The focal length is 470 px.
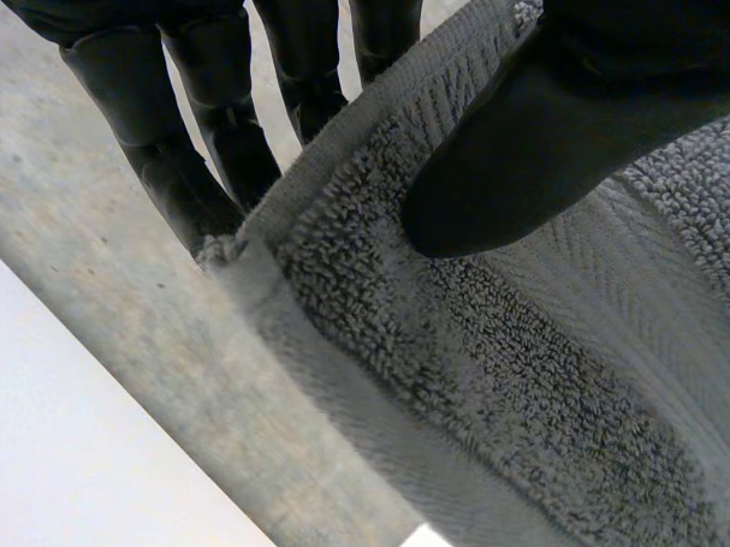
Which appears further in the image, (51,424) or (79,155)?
(79,155)

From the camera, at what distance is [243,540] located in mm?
556

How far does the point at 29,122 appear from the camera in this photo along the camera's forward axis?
0.609m

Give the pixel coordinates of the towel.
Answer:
[520, 388]

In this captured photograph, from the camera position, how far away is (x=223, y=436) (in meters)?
0.613

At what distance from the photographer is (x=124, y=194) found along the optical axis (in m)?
0.615

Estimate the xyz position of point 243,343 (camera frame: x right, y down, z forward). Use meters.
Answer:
(-0.160, 0.092, 0.618)

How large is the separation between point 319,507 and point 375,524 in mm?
79

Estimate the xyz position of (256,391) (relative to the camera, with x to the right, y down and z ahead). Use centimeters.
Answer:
(-14.3, 15.5, 61.8)

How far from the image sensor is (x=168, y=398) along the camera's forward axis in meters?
0.610

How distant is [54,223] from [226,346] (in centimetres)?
27.5

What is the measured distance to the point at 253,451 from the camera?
0.615 metres

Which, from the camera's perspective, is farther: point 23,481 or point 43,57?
point 43,57

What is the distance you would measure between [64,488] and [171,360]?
0.182 metres

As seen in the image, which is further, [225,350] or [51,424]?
[225,350]

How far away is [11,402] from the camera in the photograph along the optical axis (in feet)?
1.653

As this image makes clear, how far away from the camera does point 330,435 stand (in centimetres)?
62.2

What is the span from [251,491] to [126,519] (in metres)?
0.161
